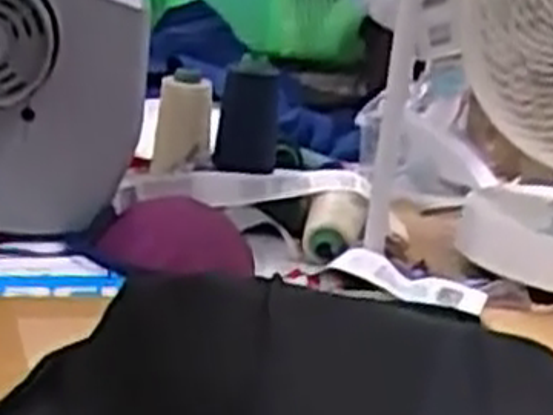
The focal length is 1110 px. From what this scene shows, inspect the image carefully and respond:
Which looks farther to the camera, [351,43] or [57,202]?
[351,43]

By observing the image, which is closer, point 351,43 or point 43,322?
point 43,322

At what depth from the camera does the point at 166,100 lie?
3.655 ft

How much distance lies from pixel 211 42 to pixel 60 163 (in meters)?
0.753

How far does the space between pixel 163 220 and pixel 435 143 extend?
37.3 cm

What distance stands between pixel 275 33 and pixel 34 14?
1.020 meters

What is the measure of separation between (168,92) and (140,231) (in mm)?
231

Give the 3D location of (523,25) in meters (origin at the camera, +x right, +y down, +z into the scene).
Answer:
(0.166, -0.122, 0.771)

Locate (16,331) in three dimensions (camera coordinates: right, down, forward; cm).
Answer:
(-17.2, 8.1, 72.2)

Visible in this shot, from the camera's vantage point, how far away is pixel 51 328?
721mm

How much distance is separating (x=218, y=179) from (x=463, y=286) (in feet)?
0.776

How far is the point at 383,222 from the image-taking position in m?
0.916

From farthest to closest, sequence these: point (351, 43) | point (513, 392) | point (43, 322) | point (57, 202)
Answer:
1. point (351, 43)
2. point (57, 202)
3. point (43, 322)
4. point (513, 392)

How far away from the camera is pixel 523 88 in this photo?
2.782 ft

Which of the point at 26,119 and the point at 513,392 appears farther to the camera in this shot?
the point at 26,119

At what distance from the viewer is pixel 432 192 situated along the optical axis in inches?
43.06

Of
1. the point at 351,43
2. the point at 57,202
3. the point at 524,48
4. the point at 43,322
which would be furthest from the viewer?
the point at 351,43

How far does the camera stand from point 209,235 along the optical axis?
89.6 cm

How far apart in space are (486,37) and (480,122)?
1.514ft

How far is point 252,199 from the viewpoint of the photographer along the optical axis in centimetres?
92.9

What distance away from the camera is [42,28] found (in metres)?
0.844

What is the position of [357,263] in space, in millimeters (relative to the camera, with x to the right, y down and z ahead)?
(60, 42, 833)

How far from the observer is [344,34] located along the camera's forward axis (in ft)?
5.491
